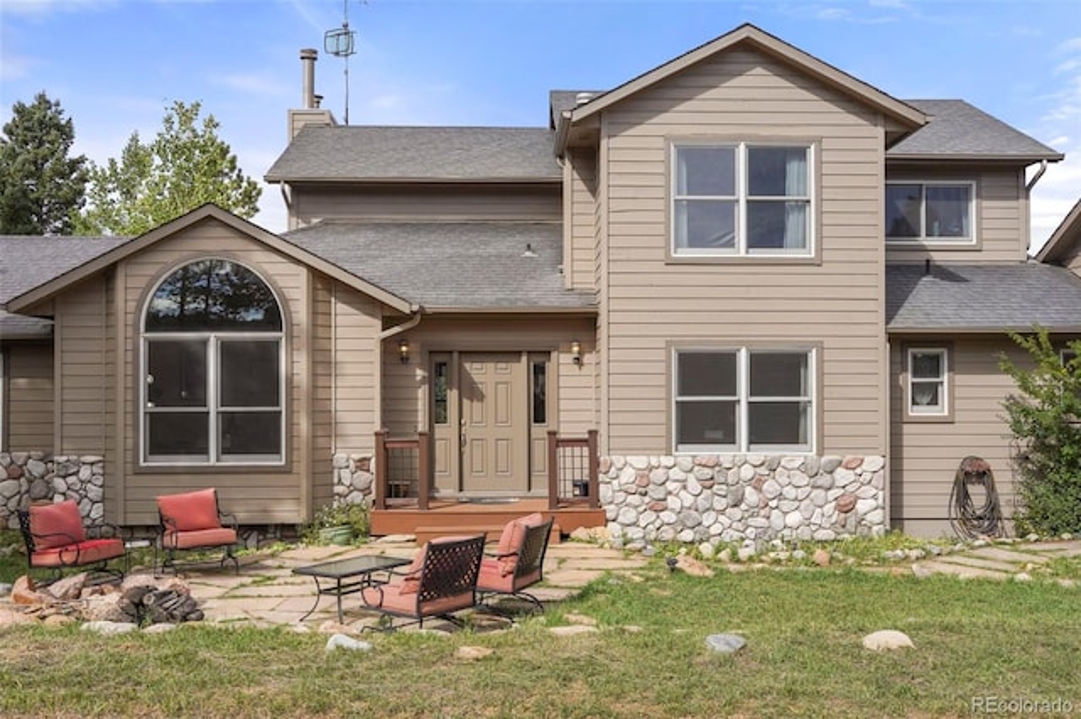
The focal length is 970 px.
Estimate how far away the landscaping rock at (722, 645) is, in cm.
679.3
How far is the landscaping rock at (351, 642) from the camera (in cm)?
680.1
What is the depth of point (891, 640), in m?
6.812
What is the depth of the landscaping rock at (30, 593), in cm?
832.8
